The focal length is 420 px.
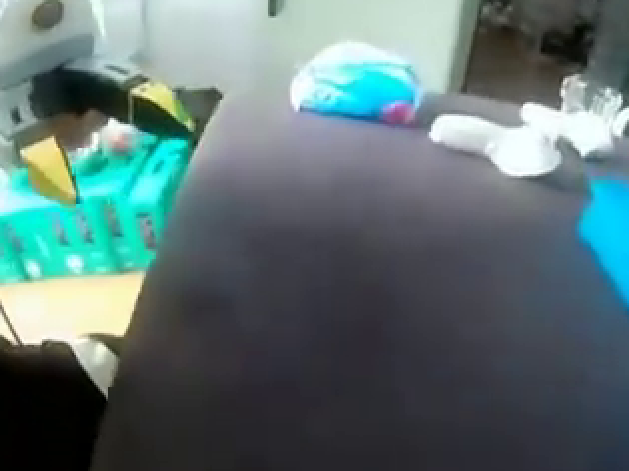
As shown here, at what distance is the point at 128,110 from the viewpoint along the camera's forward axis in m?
0.24

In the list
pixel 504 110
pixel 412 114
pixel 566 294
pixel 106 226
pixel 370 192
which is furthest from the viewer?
pixel 106 226

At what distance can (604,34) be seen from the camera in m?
0.61

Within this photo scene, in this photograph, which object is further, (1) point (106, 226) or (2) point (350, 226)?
(1) point (106, 226)

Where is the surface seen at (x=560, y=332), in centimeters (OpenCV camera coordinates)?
(15.8, 5.6, 23.5)

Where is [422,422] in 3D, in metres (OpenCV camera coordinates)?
(0.053, 0.091, 0.188)

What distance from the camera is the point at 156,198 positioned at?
1147mm

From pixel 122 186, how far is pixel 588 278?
119.9 centimetres

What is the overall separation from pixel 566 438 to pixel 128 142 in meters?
1.47

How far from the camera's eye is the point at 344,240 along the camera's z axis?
0.30 meters

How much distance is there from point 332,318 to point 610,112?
523mm

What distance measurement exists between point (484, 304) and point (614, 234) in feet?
0.46

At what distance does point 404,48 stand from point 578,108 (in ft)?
3.74

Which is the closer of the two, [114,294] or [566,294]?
[566,294]

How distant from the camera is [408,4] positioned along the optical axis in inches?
55.05

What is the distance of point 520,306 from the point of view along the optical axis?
253mm

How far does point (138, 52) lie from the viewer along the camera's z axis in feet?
5.32

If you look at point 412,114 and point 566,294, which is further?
point 412,114

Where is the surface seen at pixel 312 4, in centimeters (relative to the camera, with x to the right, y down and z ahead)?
(-2.7, -88.7, 144.0)

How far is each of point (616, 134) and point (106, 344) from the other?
0.79m

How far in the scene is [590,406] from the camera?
192 mm

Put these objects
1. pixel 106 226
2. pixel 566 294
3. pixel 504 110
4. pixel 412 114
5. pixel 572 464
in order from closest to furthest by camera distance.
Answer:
pixel 572 464
pixel 566 294
pixel 412 114
pixel 504 110
pixel 106 226

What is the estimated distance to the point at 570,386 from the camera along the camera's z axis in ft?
0.67
